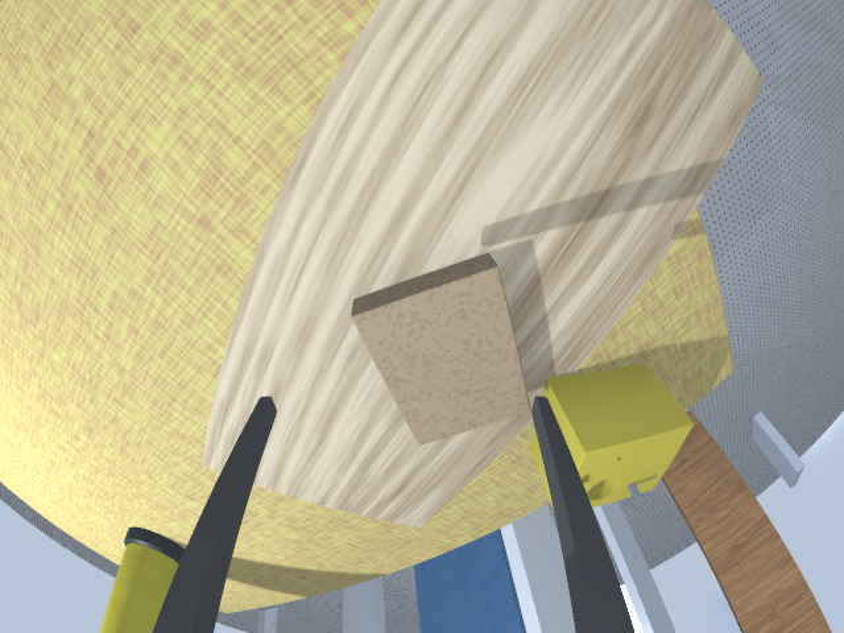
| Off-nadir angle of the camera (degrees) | 31 degrees |
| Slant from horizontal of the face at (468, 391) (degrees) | 0 degrees |
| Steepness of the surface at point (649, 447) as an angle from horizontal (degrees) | 0 degrees |
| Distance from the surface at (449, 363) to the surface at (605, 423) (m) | 0.10 meters |
